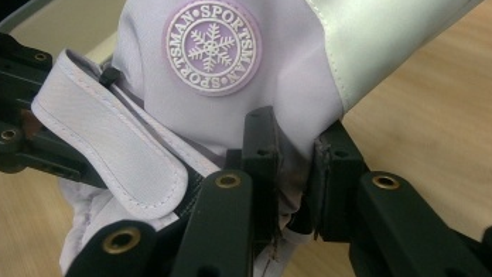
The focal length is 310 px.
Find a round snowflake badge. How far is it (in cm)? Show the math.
Pixel: (211, 34)
Endpoints: (166, 47), (259, 47)
Span in the image = 259 - 166 = 93 px
Physical span ~ 2.7 cm
Depth = focal length * physical span / span in the image = 310 * 2.7 / 93 = 9.0 cm
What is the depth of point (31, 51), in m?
0.16
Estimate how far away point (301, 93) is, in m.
0.09
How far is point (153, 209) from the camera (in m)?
0.09
